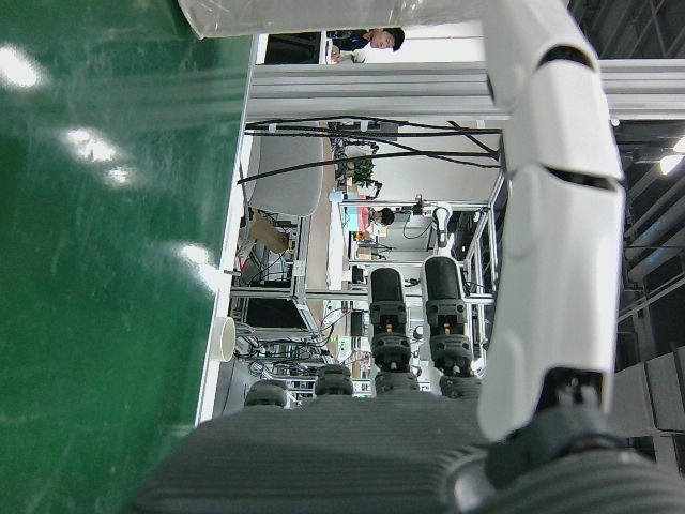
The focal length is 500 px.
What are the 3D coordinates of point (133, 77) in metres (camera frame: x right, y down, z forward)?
(-0.083, -0.072, 0.194)

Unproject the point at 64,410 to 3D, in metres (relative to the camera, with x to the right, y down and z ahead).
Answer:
(-0.089, 0.048, 0.157)

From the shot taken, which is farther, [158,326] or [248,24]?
[248,24]

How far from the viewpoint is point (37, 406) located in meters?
0.142

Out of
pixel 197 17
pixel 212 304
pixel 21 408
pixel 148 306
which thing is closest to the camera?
pixel 21 408

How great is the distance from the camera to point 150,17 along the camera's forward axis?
20.8cm

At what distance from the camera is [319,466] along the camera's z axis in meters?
0.076

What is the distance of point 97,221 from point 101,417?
0.236 ft

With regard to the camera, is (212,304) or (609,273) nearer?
(609,273)

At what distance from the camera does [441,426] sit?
8.8cm

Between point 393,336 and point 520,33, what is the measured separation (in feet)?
0.480

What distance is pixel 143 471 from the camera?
224 mm

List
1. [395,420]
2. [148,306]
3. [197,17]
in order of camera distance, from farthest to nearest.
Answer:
[197,17], [148,306], [395,420]

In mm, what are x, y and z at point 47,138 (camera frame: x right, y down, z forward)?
(-84, -35, 140)

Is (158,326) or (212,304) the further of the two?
(212,304)

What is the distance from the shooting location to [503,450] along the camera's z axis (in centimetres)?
7.1

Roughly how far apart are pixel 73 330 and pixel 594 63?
15.9 centimetres

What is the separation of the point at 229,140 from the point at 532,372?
31.3cm

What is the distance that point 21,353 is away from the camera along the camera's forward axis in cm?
13.3

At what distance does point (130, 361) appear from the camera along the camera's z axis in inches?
8.00

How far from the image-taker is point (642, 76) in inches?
20.64

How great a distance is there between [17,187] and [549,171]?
128 mm

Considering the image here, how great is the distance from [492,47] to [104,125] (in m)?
0.139
